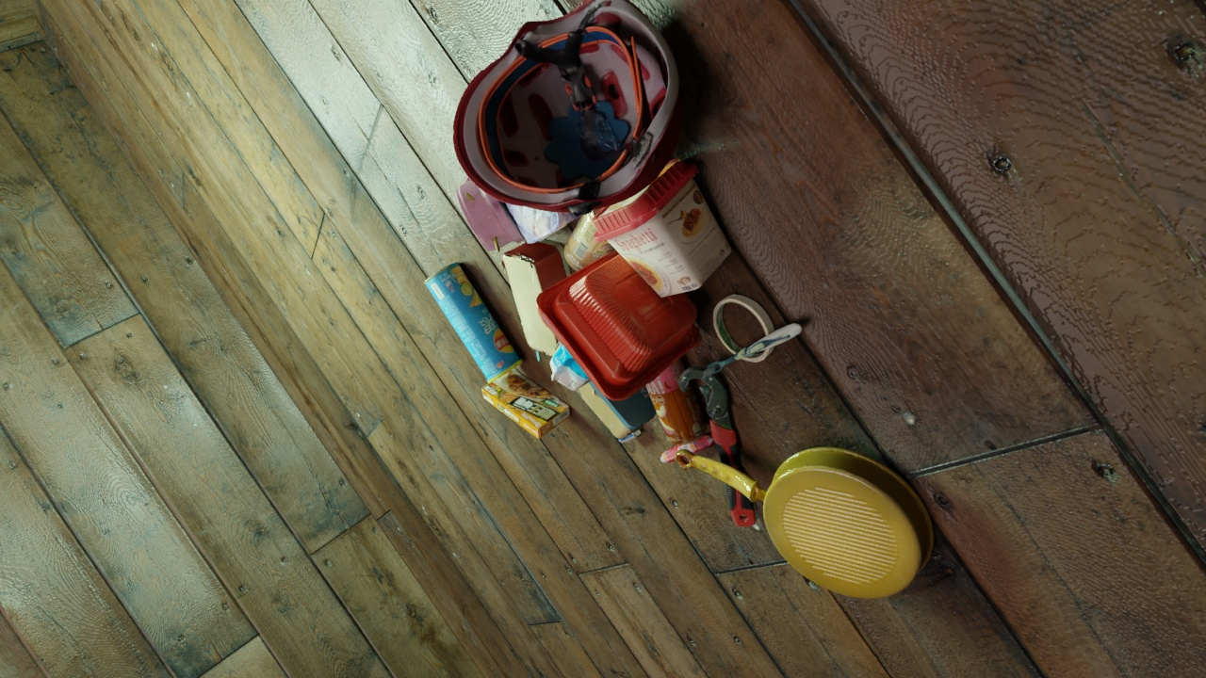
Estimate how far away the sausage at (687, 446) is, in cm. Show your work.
Opposite edges: (659, 459), (712, 438)
Actual size ≈ 8.3 cm
Apparent size = √((712 - 659)² + (459 - 438)²) = 57 px
Focal length ≈ 860 px
Depth = focal length × actual size / apparent size = 860 × 8.3 / 57 = 125.2 cm
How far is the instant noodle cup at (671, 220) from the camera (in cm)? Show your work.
Opposite edges: (595, 238), (696, 166)
Actual size ≈ 14.2 cm
Apparent size = √((696 - 595)² + (238 - 166)²) = 124 px
Depth = focal length × actual size / apparent size = 860 × 14.2 / 124 = 98.5 cm
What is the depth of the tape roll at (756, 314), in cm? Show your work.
Opposite edges: (748, 297), (748, 361)
Actual size ≈ 7.6 cm
Apparent size = 361 - 297 = 64 px
Depth = focal length × actual size / apparent size = 860 × 7.6 / 64 = 102.1 cm
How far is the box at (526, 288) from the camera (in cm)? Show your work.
Opposite edges: (520, 244), (552, 354)
Actual size ≈ 17.2 cm
Apparent size = √((552 - 520)² + (354 - 244)²) = 115 px
Depth = focal length × actual size / apparent size = 860 × 17.2 / 115 = 128.6 cm
